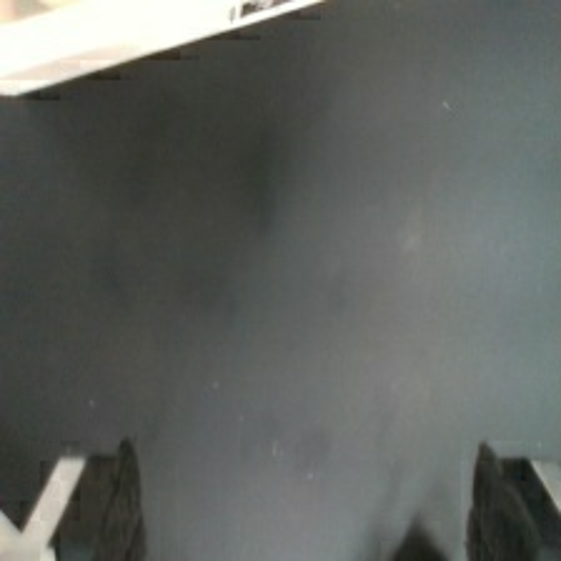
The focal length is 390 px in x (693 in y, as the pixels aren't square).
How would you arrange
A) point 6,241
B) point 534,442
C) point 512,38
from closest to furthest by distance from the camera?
point 6,241, point 512,38, point 534,442

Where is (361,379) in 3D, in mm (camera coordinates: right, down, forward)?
(31, 23, 157)

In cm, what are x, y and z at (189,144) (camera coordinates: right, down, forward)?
(-3.3, -2.6, 13.7)

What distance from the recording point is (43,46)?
0.102 metres

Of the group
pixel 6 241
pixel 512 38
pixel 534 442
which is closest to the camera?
pixel 6 241

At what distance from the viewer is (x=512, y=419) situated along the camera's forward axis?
170 mm

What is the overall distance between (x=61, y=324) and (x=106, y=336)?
15mm

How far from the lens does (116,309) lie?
13.9cm

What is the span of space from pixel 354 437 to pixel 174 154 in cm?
9.2

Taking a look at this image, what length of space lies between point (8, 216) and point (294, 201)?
0.095 meters

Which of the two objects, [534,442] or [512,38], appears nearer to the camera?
[512,38]

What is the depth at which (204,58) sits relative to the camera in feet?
0.441

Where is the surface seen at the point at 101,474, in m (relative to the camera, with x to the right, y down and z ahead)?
(-0.035, 0.021, 0.075)

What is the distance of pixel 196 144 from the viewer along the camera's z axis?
0.137m

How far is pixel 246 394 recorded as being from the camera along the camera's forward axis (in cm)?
15.0

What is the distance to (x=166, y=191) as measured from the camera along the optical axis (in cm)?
13.7

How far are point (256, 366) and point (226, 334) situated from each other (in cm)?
1.3

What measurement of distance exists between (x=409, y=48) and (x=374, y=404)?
0.078 m

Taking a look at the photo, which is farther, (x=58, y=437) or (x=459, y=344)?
(x=459, y=344)

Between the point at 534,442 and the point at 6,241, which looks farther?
the point at 534,442

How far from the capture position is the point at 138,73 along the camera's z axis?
13.2 cm

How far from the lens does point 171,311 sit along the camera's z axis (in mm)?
142

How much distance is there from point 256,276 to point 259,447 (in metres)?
0.038
